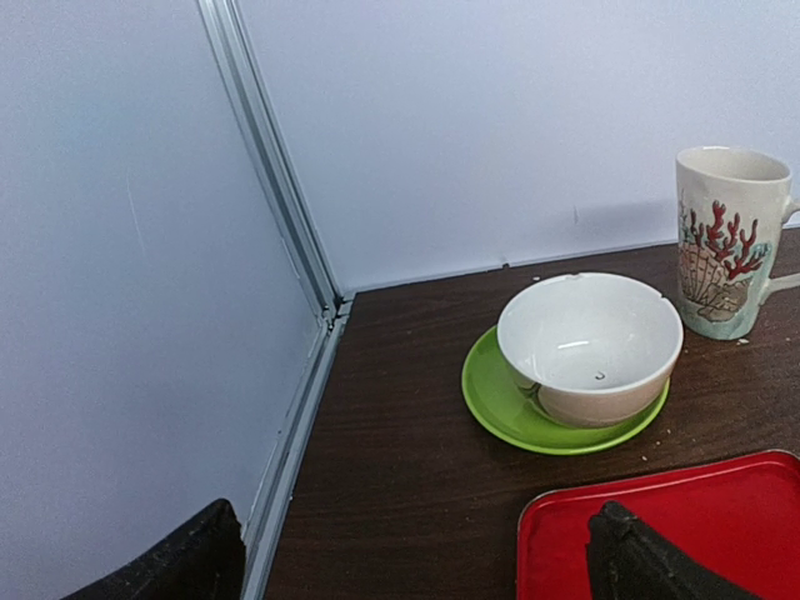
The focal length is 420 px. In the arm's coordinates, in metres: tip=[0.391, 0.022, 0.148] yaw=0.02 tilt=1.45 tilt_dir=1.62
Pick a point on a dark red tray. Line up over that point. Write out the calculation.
Dark red tray: at (729, 511)
Where the gripper would land: below the image
Error right in the image ≈ 0.153 m
Error up in the image ≈ 0.038 m
Image right, in the arm's axes = (cos(yaw), sin(yaw)) = (cos(0.02), sin(0.02)) = (1.000, 0.020)
Image up, in the arm's axes = (-sin(yaw), cos(yaw)) = (-0.020, 1.000)
Move = error right · image right + error up · image up = 0.153 · (1.000, 0.020) + 0.038 · (-0.020, 1.000) = (0.152, 0.041) m
Goal = tip + move = (0.391, 0.022) + (0.152, 0.041) = (0.543, 0.063) m
Distance to move = √(0.152² + 0.041²) = 0.157 m
Lined up to begin with (within 0.02 m)? 0.157 ≥ 0.02, so no
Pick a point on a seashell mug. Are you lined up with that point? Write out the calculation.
Seashell mug: at (734, 200)
Where the gripper would land: below the image
Error right in the image ≈ 0.214 m
Error up in the image ≈ 0.170 m
Image right, in the arm's axes = (cos(yaw), sin(yaw)) = (cos(0.02), sin(0.02)) = (1.000, 0.020)
Image up, in the arm's axes = (-sin(yaw), cos(yaw)) = (-0.020, 1.000)
Move = error right · image right + error up · image up = 0.214 · (1.000, 0.020) + 0.170 · (-0.020, 1.000) = (0.211, 0.174) m
Goal = tip + move = (0.391, 0.022) + (0.211, 0.174) = (0.602, 0.196) m
Distance to move = √(0.211² + 0.174²) = 0.273 m
Lined up (within 0.02 m)? 0.273 ≥ 0.02, so no
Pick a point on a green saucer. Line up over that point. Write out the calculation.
Green saucer: at (498, 405)
Where the gripper would land: below the image
Error right in the image ≈ 0.031 m
Error up in the image ≈ 0.156 m
Image right, in the arm's axes = (cos(yaw), sin(yaw)) = (cos(0.02), sin(0.02)) = (1.000, 0.020)
Image up, in the arm's axes = (-sin(yaw), cos(yaw)) = (-0.020, 1.000)
Move = error right · image right + error up · image up = 0.031 · (1.000, 0.020) + 0.156 · (-0.020, 1.000) = (0.028, 0.157) m
Goal = tip + move = (0.391, 0.022) + (0.028, 0.157) = (0.419, 0.179) m
Distance to move = √(0.028² + 0.157²) = 0.159 m
Lined up to begin with (within 0.02 m)? 0.159 ≥ 0.02, so no
